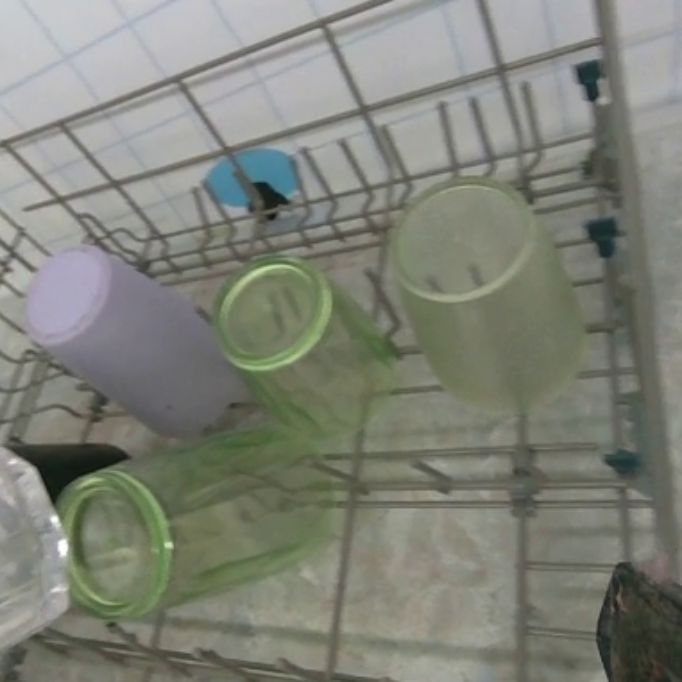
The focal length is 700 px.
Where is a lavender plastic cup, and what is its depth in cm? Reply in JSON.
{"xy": [124, 333], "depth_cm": 37.6}
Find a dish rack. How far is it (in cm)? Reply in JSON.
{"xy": [579, 468], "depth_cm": 36.1}
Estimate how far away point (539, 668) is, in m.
0.323
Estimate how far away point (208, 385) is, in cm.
43.5
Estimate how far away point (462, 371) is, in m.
0.327
